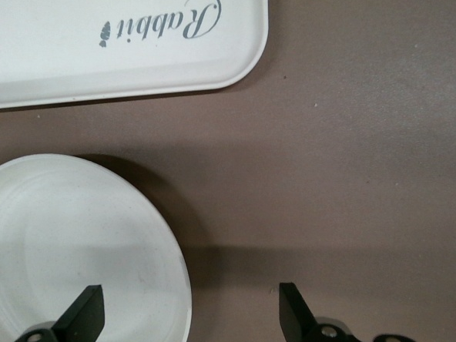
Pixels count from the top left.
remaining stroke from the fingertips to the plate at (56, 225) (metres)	0.08
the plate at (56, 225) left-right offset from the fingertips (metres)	left: 0.11
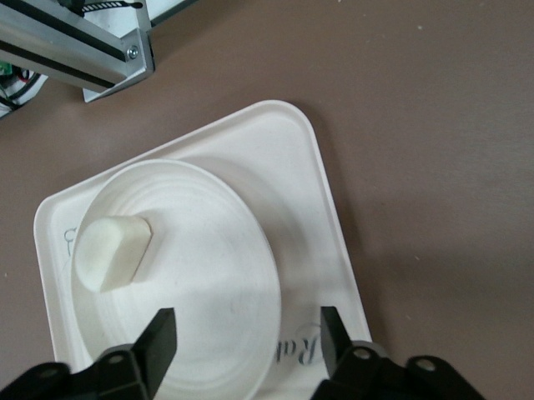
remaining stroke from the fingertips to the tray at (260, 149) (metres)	0.08
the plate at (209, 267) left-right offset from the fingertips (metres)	left: 0.04
